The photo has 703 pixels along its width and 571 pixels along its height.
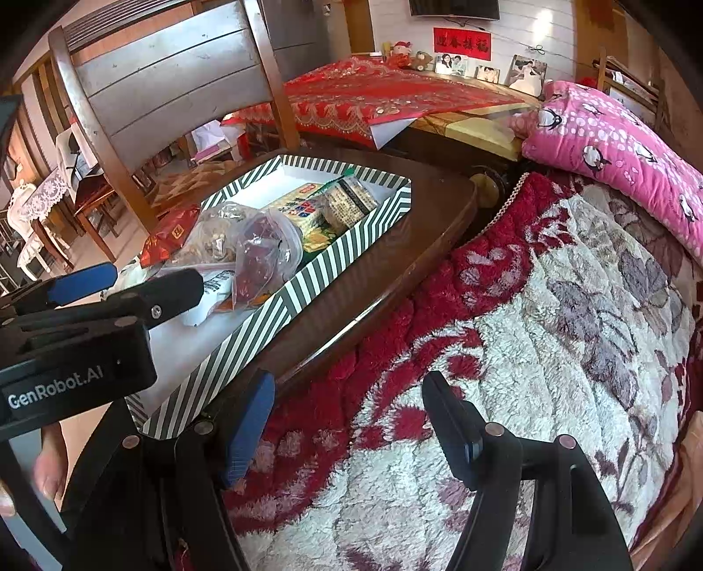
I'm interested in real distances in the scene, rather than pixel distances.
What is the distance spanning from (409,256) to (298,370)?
14.2 centimetres

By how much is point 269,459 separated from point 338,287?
15.1 centimetres

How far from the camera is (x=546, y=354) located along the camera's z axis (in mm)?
173

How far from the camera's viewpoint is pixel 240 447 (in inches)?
2.83

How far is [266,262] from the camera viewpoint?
0.587 feet

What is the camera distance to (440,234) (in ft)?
0.84

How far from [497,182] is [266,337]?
1.737ft

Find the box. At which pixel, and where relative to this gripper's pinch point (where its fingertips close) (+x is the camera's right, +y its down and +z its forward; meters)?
(281, 302), offset (-0.048, -0.037, 0.060)

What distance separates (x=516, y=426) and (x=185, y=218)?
0.33m

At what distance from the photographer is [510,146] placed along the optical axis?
371mm

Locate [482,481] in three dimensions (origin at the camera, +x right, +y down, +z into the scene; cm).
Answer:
(3.7, 4.9, 5.5)

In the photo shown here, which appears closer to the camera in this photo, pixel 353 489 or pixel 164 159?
pixel 353 489

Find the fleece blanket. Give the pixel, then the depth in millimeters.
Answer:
(548, 330), 179 millimeters

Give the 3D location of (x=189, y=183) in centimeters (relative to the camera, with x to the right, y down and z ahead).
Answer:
(-55.5, -42.1, 76.5)

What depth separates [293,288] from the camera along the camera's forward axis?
0.19m

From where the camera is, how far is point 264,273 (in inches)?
7.15

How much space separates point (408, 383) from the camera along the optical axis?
0.19 metres

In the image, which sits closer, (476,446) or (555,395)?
(476,446)

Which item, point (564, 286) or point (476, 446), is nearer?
point (476, 446)
